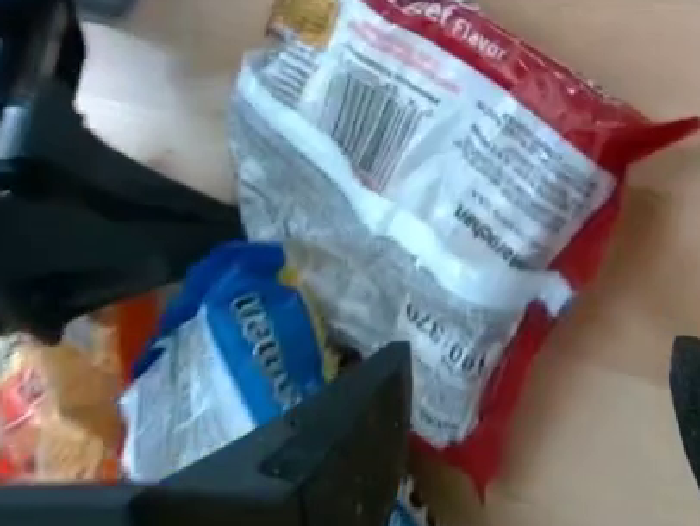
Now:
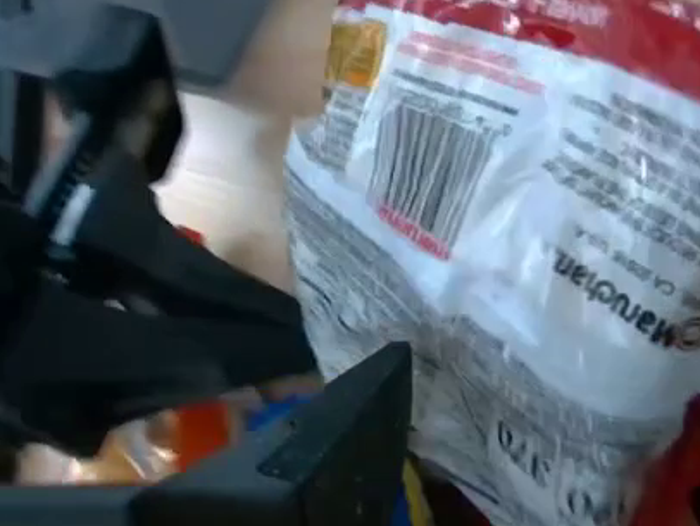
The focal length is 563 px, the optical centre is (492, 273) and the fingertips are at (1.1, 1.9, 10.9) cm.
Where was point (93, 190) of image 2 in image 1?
[25, 110]
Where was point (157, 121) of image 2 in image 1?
[59, 40]
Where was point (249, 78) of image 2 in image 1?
[151, 11]
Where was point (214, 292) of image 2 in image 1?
[154, 198]
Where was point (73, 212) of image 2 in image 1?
[7, 130]
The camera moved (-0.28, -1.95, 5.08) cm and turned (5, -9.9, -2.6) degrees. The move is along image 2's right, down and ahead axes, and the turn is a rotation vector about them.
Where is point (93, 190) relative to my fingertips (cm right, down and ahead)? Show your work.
Match in image 1: (25, 110)
Lens distortion: small
Without the rotation = (25, 110) rotated by (-5, 9.9, 2.6) degrees = (183, 161)
Shift in x = 183 - 93 = 90 px
Pixels from centre = 183 - 492 = -309 px
Depth = (focal length · move right - pixels from centre · move ahead) / shift = (563 · (-0.28) - (-309) · 5.08) / 90 = (-157.64 - (-1569.72)) / 90 = 1412.08 / 90 = 15.7 cm
Right of the camera ≈ -11.3 cm
Down from the camera ≈ -2.3 cm
Offset = (right, down, depth) - fingertips = (-11.3, -2.3, 15.7) - (1.1, 1.9, 10.9) = (-12.4, -4.2, 4.8) cm
Between the fingers? no
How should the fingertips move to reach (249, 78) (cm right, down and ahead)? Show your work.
Match in image 1: (151, 11)
Lens distortion: small
Without the rotation = (151, 11) rotated by (-5, 9.9, 2.6) degrees = (291, 75)
Shift in x = 291 - 249 = 42 px
Pixels from centre = 291 - 492 = -201 px
Depth = (focal length · move right - pixels from centre · move ahead) / shift = (563 · (-0.28) - (-201) · 5.08) / 42 = (-157.64 - (-1021.08)) / 42 = 863.44 / 42 = 20.6 cm
Right of the camera = (x - centre x) · depth / focal length = (249 - 492) · 20.6 / 563 = -8.9 cm
Down from the camera = (y - centre y) · depth / focal length = (78 - 273) · 20.6 / 563 = -7.1 cm
Offset = (right, down, depth) - fingertips = (-8.9, -7.1, 20.6) - (1.1, 1.9, 10.9) = (-10.0, -9.0, 9.7) cm
Between the fingers? no
